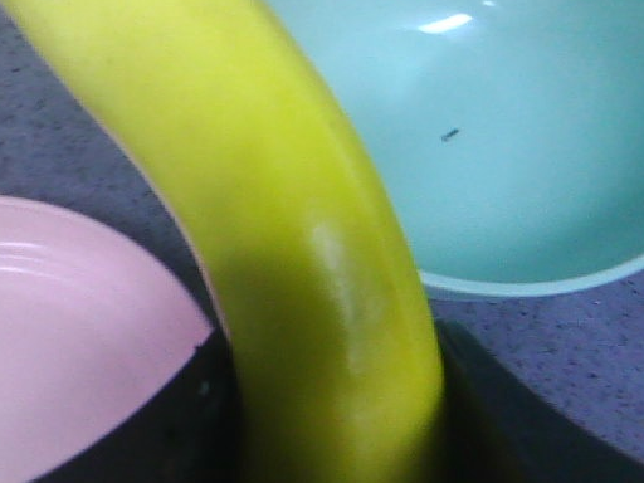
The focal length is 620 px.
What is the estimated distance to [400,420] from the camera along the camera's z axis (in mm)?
87

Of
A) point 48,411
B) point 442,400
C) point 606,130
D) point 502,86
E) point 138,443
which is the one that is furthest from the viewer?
point 502,86

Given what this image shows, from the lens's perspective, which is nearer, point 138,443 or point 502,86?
point 138,443

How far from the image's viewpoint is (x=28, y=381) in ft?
0.744

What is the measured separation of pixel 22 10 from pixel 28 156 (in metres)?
0.189

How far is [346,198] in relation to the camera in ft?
0.277

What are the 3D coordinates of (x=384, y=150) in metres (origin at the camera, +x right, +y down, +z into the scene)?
(0.027, -0.040, 0.268)

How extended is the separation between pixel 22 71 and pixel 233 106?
229 mm

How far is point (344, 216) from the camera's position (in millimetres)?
84

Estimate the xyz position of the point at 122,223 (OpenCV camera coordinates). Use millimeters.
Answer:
(-80, -7, 253)

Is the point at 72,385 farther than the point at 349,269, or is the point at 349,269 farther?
the point at 72,385

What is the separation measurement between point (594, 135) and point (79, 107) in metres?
0.216

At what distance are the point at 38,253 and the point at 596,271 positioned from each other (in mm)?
193

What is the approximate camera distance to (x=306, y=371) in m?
0.085

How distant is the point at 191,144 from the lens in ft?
0.274

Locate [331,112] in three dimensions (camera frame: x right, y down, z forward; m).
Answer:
(0.001, -0.018, 0.087)

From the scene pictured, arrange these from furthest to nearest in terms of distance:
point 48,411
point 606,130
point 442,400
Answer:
1. point 606,130
2. point 48,411
3. point 442,400

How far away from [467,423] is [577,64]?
21.9 cm

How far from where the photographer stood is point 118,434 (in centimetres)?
7.7

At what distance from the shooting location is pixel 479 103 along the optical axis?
0.281 metres

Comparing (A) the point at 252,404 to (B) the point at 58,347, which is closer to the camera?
(A) the point at 252,404

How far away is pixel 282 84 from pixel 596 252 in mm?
159

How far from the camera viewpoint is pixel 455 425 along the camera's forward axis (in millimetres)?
95
